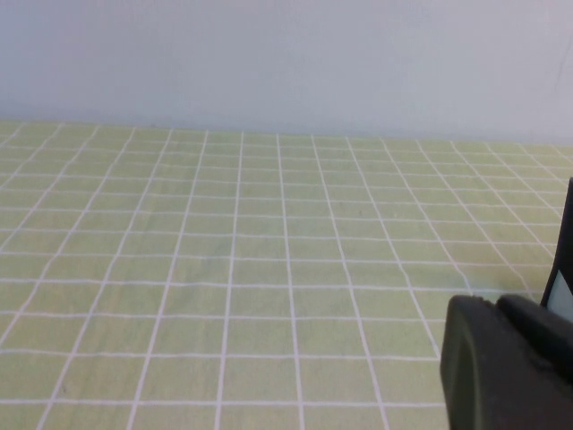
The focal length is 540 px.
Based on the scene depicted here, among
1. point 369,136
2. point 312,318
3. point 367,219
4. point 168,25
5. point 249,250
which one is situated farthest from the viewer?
point 369,136

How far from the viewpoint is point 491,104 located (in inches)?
30.48

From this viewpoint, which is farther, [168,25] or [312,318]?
[168,25]

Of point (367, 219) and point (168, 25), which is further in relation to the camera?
point (168, 25)

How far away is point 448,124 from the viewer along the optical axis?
0.788 m

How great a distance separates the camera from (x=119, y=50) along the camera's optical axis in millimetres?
716

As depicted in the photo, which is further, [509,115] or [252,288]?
[509,115]

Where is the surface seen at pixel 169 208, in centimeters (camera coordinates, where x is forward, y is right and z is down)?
(57.7, -12.1, -1.5)

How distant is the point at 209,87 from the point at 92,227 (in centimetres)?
30.1

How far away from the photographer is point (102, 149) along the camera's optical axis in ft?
2.362

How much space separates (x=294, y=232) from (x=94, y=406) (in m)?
0.264

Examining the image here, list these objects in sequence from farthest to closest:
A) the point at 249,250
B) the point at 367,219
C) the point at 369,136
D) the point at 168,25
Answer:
1. the point at 369,136
2. the point at 168,25
3. the point at 367,219
4. the point at 249,250

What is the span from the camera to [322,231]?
21.42 inches

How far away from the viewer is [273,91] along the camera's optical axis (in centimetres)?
75.3

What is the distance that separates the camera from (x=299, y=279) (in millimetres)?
464

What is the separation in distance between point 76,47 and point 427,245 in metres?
0.516

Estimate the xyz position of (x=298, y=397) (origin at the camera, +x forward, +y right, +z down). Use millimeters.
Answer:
(343, 10, 110)

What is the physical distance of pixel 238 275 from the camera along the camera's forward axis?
467mm

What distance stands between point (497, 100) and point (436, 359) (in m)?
0.515

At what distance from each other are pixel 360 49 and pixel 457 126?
187 mm

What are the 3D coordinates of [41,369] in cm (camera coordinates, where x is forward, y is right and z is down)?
(35.8, -15.9, 9.7)

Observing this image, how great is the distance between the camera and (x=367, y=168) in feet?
2.308

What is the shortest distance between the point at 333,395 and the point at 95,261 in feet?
0.819
